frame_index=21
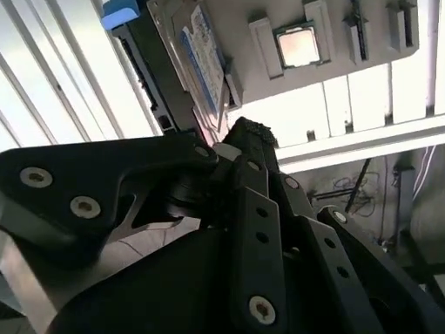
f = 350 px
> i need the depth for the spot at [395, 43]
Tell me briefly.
The spot at [395, 43] sits about 286 mm away.
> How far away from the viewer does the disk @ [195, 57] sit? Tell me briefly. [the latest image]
211 mm from the camera.
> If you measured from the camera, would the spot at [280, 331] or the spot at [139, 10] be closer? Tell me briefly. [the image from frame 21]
I'd say the spot at [280, 331].
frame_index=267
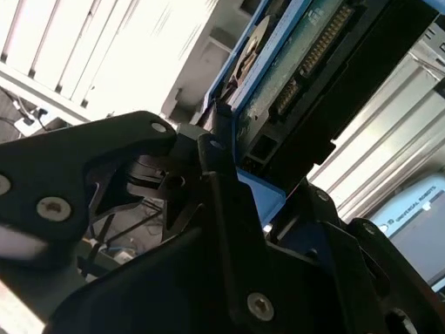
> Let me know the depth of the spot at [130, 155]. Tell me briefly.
98 mm from the camera.
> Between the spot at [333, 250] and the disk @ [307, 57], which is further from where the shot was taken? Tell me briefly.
My answer is the disk @ [307, 57].
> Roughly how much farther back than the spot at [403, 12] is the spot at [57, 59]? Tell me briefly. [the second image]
Looks like 376 mm.
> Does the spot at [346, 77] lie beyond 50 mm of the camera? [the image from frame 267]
yes
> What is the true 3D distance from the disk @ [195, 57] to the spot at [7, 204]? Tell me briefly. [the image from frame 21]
Roughly 164 mm in a straight line.
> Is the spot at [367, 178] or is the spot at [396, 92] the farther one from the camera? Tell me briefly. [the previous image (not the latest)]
The spot at [367, 178] is deeper.
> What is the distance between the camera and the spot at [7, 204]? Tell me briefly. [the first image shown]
I'd estimate 67 mm.
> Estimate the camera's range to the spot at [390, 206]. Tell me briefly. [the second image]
545 mm, roughly.
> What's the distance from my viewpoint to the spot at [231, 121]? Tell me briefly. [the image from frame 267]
147 mm, roughly.
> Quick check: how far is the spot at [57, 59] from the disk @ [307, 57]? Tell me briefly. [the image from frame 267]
Estimated: 458 mm.
